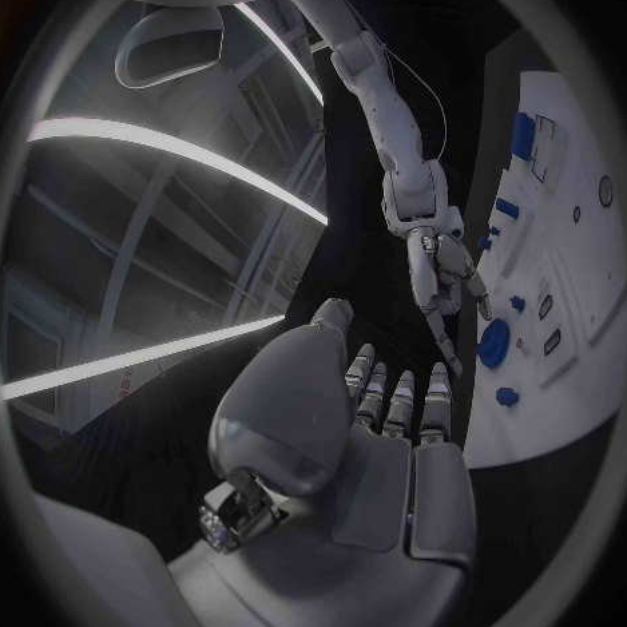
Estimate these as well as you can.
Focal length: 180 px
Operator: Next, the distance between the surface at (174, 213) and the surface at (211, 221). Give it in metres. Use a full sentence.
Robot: distance from the surface at (174, 213) to the surface at (211, 221) is roughly 0.485 m
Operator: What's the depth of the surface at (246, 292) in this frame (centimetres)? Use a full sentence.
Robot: In this image, the depth of the surface at (246, 292) is roughly 243.6 cm.
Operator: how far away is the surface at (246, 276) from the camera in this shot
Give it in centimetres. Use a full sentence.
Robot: In camera coordinates, the surface at (246, 276) has a depth of 240.2 cm.
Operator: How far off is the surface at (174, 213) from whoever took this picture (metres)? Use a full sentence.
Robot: From the viewpoint of this photo, the surface at (174, 213) is 1.552 m away.
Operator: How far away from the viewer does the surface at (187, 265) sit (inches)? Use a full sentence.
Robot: The surface at (187, 265) has a depth from the camera of 73.4 in.
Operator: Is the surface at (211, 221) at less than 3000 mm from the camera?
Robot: Yes
